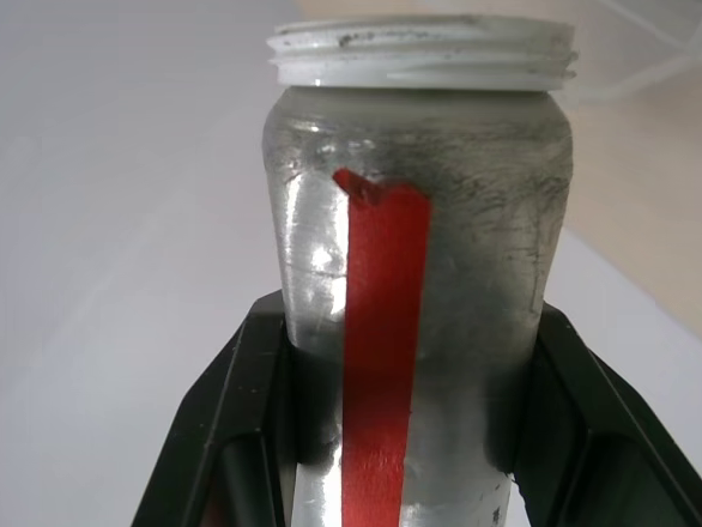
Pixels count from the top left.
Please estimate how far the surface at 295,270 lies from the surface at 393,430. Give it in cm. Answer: 2.7 cm
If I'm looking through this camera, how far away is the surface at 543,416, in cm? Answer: 6.9 cm
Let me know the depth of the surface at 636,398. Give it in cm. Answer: 6.4 cm
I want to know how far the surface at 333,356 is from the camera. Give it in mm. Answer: 68 mm
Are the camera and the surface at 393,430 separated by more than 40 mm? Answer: Yep
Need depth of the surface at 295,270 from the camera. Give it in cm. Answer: 6.6 cm
